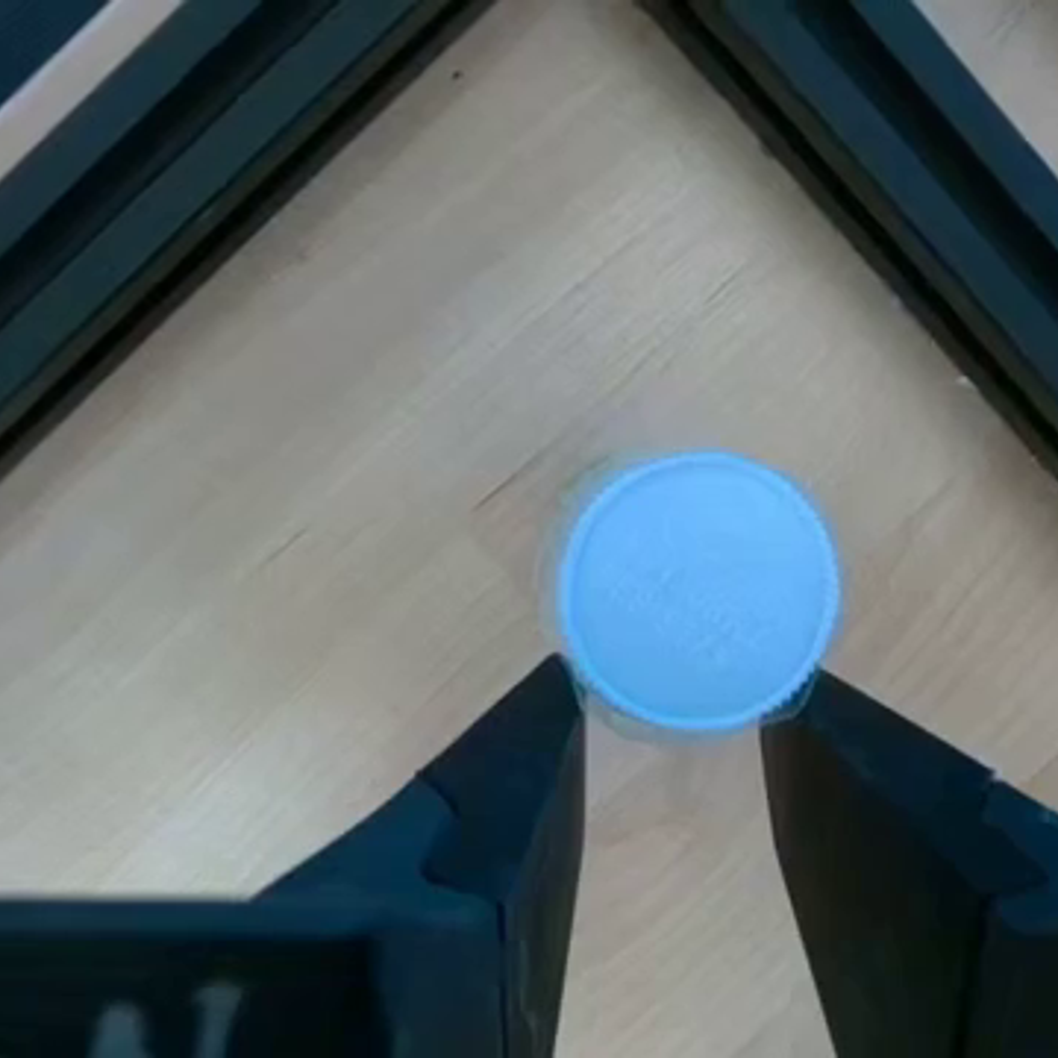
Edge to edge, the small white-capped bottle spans 2.5 cm.
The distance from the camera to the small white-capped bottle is 8.4 cm.
